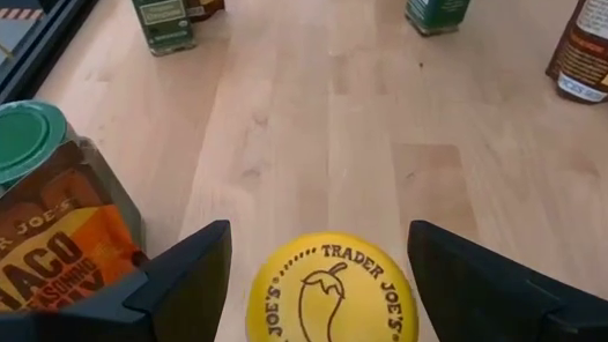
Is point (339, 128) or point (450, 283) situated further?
point (339, 128)

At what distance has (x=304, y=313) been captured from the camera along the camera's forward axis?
0.10 m

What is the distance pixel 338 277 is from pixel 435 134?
0.21 meters

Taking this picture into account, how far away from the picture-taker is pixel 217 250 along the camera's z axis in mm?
87

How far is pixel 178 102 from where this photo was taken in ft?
1.00

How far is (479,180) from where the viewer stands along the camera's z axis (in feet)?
0.86

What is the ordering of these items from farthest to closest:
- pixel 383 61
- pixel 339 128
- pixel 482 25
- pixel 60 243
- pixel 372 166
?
pixel 482 25 > pixel 383 61 > pixel 339 128 > pixel 372 166 > pixel 60 243

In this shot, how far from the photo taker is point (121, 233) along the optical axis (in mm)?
166

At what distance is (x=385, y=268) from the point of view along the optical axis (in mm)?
109

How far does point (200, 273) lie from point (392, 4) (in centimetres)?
38.8

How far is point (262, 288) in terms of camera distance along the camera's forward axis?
10.7 cm

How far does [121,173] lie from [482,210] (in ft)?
0.81

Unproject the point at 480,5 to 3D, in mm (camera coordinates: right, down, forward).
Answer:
(180, -170, 393)

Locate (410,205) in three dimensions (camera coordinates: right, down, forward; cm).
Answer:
(7.0, 2.3, 25.0)

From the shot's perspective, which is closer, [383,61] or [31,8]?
[383,61]

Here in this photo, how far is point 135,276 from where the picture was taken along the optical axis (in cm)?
6.9

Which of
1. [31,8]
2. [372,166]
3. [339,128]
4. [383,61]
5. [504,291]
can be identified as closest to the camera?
[504,291]

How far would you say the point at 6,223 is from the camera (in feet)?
0.39

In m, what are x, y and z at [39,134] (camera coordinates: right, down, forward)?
(-0.105, -0.014, 0.143)

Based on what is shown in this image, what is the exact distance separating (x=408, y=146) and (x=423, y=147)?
0.035ft

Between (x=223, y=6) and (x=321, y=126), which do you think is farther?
(x=223, y=6)

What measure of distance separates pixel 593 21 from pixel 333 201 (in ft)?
0.76

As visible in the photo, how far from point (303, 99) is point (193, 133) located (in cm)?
9.2
